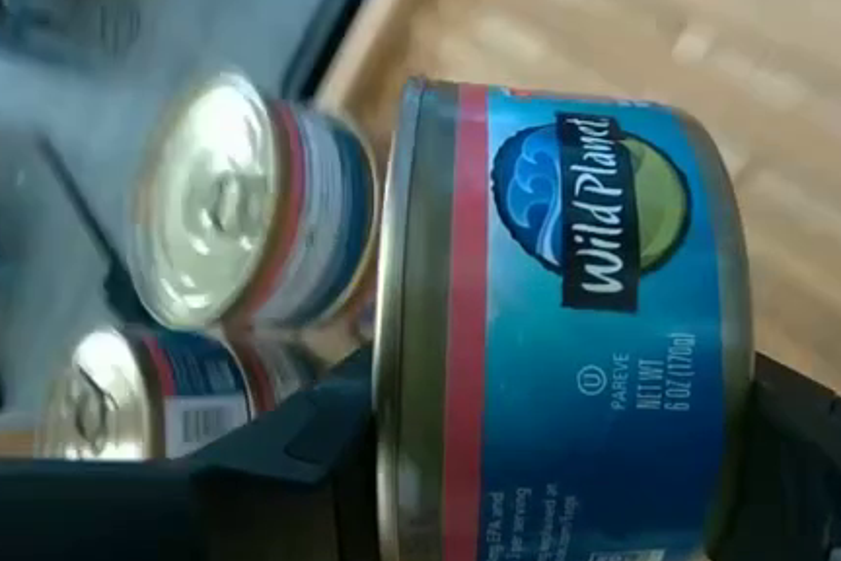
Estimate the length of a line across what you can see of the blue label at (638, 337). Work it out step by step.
Physical span ≈ 2.8 cm
Edge pixels: (486, 334), (721, 340)
Apparent span = √((721 − 486)² + (340 − 334)²) = 235 px
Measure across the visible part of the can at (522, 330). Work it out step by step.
Physical span ≈ 4.5 cm
Edge pixels: (376, 329), (750, 333)
Apparent span = √((750 − 376)² + (333 − 329)²) = 374 px
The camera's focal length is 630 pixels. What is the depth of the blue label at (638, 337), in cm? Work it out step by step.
Depth = focal length × physical span ÷ apparent span = 630 × 2.8 ÷ 235 = 7.5 cm
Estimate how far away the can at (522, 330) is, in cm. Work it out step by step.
Depth = focal length × physical span ÷ apparent span = 630 × 4.5 ÷ 374 = 7.6 cm
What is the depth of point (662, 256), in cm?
7.7
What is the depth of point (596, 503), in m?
0.074
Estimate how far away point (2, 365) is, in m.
2.525
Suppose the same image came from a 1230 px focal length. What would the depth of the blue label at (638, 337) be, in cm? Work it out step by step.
Depth = focal length × physical span ÷ apparent span = 1230 × 2.8 ÷ 235 = 14.7 cm
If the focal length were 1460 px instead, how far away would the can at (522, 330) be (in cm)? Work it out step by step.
Depth = focal length × physical span ÷ apparent span = 1460 × 4.5 ÷ 374 = 17.6 cm
